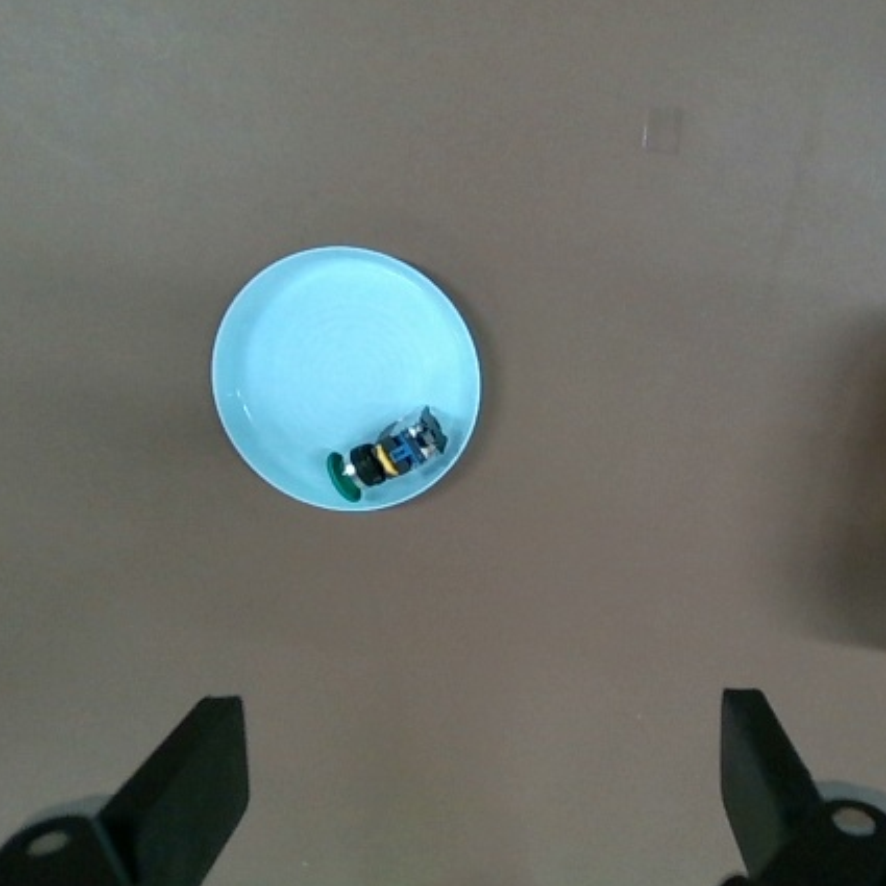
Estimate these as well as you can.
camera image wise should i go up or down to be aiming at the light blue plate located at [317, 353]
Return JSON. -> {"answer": "up"}
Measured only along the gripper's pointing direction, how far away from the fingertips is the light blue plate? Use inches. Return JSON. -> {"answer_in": 16.1}
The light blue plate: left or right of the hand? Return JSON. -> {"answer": "left"}
